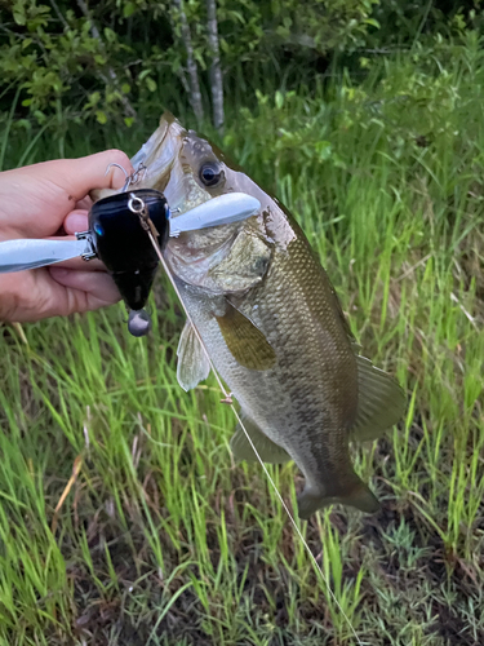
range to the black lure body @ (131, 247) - 36.0 cm
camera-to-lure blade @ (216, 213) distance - 38.1 cm
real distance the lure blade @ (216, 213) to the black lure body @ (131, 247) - 5.5 cm
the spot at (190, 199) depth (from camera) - 45.1 cm
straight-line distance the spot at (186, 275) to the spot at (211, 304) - 2.7 cm
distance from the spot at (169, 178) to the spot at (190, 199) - 2.0 cm
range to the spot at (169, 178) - 44.9 cm
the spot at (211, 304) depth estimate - 46.3 cm
